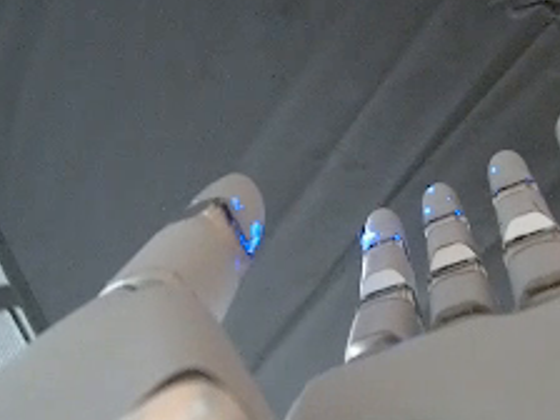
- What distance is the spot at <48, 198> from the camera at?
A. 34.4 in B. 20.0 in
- A
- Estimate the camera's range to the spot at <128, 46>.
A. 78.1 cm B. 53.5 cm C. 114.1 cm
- A
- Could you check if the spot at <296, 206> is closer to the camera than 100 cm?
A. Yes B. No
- A
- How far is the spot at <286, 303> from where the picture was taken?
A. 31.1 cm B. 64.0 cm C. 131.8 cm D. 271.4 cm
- B
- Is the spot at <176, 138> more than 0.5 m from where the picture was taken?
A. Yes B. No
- A
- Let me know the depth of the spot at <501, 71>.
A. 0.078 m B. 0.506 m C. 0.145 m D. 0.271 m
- B
